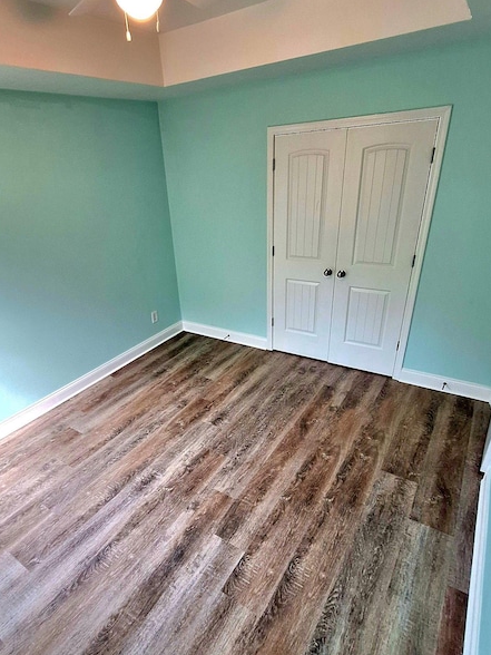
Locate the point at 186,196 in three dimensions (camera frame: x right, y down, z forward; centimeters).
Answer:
(-60, -125, 372)

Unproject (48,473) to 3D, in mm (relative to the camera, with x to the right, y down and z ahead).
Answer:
(-1308, 975, 2276)

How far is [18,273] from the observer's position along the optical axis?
2605 millimetres

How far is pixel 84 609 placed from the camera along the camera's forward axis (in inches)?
59.5

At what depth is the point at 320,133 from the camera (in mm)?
2978

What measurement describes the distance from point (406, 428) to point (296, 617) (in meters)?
1.55

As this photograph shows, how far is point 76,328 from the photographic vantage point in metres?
3.09

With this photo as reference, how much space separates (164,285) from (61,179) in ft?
4.72

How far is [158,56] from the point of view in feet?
9.26

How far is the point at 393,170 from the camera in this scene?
2828mm

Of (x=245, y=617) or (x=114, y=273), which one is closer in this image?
(x=245, y=617)

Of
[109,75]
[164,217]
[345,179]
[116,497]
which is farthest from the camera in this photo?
[164,217]

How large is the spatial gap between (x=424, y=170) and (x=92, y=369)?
119 inches

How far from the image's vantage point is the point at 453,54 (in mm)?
2475

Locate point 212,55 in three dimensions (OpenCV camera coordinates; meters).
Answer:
(-0.24, -1.80, 2.65)

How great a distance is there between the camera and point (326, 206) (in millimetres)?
3111

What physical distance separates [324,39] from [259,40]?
0.42 m

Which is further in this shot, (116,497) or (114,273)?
(114,273)

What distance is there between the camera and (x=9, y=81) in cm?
224

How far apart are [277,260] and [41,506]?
2.65 m

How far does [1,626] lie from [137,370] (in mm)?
2242

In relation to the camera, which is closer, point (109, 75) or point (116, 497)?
point (116, 497)

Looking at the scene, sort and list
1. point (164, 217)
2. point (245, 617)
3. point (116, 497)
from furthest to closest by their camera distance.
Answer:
point (164, 217) > point (116, 497) > point (245, 617)
